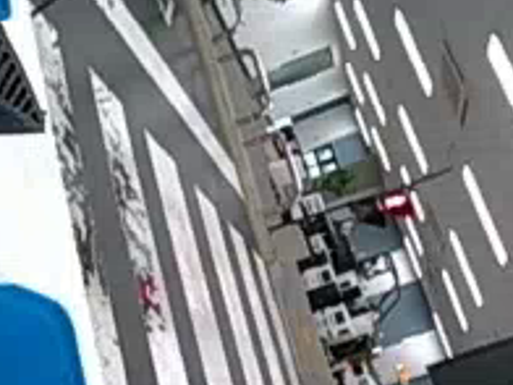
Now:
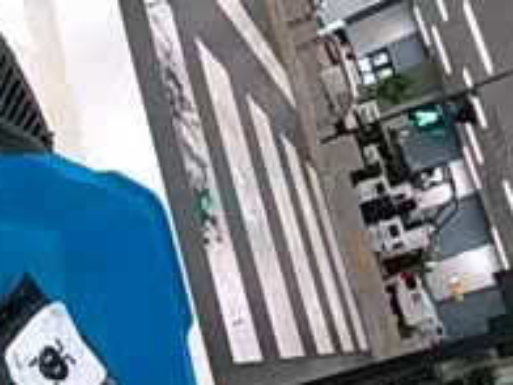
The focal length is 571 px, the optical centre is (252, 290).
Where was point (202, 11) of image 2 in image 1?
[153, 108]
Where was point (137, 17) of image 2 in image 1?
[87, 111]
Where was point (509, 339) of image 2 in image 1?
out of view
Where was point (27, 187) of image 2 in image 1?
out of view
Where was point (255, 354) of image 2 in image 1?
out of view
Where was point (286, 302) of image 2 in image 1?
out of view
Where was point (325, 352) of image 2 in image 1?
out of view
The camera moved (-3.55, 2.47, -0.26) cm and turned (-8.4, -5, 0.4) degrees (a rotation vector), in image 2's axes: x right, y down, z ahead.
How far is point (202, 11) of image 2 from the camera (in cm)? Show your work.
In image 1: (153, 108)
Lens distortion: small
Corrected for the turn = (153, 108) rotated by (8.4, 5, -0.4) degrees = (198, 14)
Shift in x = 198 - 202 = -4 px, too small to triangulate
Depth ≈ 417.8 cm
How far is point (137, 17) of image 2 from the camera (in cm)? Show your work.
In image 1: (87, 111)
Lens distortion: small
Corrected for the turn = (87, 111) rotated by (8.4, 5, -0.4) degrees = (130, 20)
Shift in x = 130 - 137 = -7 px, too small to triangulate
Depth ≈ 288.6 cm
